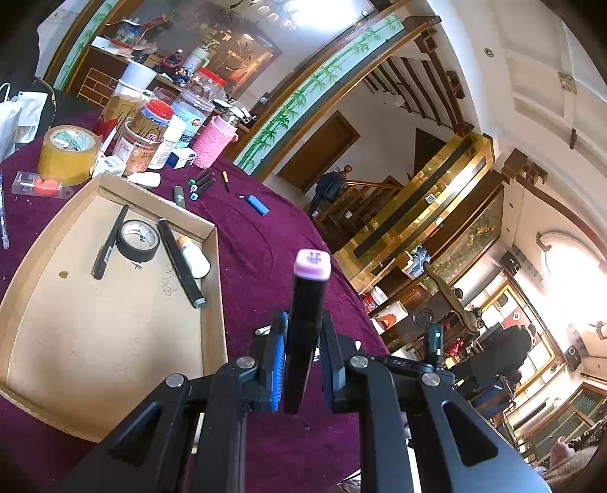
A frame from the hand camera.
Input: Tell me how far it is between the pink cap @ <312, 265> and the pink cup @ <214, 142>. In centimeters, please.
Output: About 57.1 cm
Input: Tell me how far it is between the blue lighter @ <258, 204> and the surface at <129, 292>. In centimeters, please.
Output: About 48.1 cm
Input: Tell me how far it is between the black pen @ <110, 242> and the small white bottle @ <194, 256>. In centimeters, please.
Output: About 11.2 cm
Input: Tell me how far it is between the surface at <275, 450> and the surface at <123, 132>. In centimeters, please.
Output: About 48.4 cm
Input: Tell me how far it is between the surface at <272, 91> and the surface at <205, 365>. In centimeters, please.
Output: About 148.8 cm
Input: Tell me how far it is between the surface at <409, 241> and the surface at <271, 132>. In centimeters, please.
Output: About 180.0 cm
